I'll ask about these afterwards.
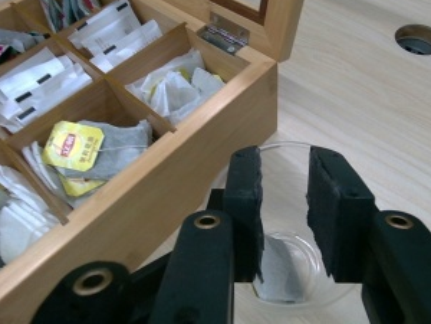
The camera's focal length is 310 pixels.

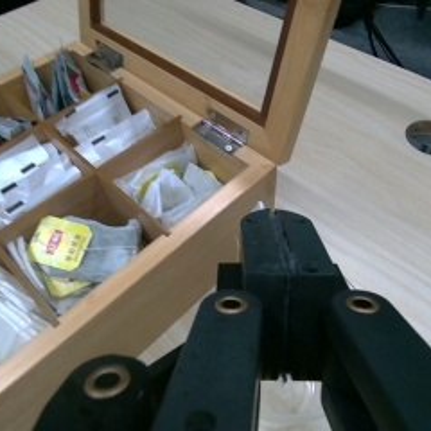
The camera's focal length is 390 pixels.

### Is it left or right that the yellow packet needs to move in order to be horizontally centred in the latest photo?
Right

